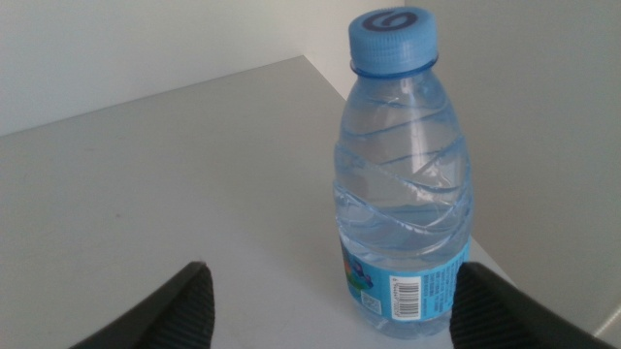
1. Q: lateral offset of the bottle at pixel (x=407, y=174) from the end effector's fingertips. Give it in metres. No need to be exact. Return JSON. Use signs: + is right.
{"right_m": 0.03}
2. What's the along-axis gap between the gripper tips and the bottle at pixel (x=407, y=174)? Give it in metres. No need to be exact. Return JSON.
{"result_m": 0.06}
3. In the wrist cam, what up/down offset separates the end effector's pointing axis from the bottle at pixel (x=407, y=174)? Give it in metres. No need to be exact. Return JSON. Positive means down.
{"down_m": -0.01}
